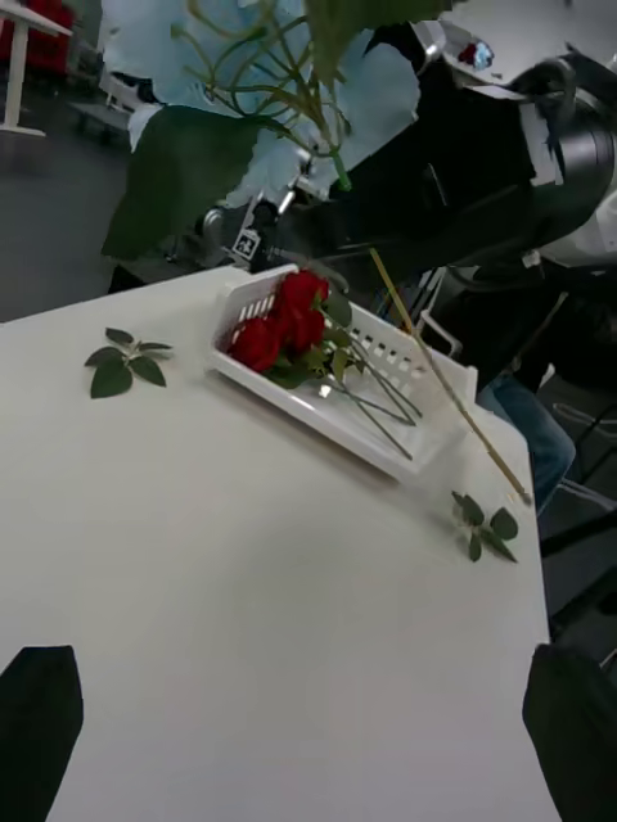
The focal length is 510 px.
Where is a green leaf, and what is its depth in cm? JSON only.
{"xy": [112, 378], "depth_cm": 59.0}
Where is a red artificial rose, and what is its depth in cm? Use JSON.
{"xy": [257, 343], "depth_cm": 70.4}
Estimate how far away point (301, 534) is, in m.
0.52
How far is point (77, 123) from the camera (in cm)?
490.9
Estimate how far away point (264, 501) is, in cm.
53.8
